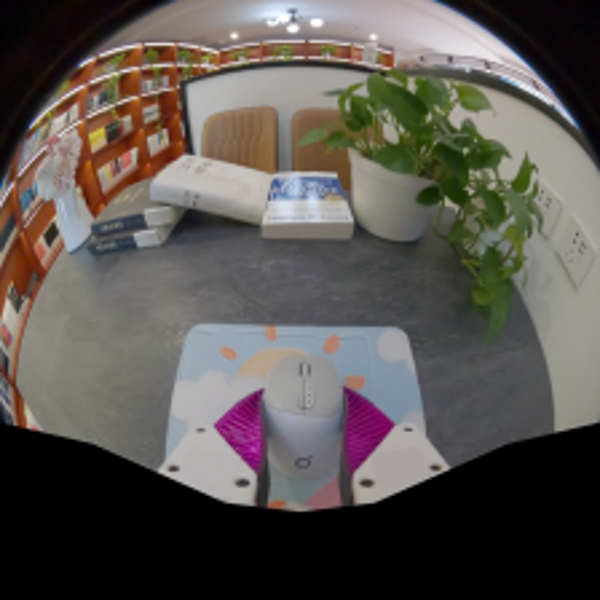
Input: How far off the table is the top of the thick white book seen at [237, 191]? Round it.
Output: 10 cm
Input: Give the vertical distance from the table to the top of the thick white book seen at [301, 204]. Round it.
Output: 3 cm
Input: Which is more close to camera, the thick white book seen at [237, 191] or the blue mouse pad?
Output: the blue mouse pad
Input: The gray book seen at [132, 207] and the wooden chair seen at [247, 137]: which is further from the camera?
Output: the wooden chair
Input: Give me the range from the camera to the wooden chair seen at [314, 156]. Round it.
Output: 80 cm
